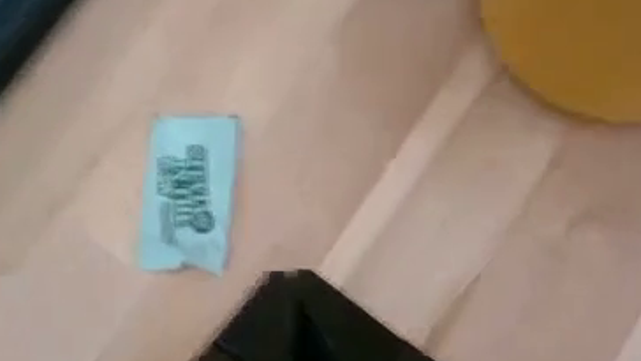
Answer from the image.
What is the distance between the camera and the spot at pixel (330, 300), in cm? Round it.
The camera is 9 cm from the spot at pixel (330, 300).
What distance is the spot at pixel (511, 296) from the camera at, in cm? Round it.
21 cm.
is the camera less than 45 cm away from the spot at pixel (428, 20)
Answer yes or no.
Yes.
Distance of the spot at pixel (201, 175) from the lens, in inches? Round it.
The spot at pixel (201, 175) sits about 9 in away.
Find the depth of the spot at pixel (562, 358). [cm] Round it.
That's 20 cm.
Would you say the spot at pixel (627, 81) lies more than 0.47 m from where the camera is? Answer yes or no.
No.
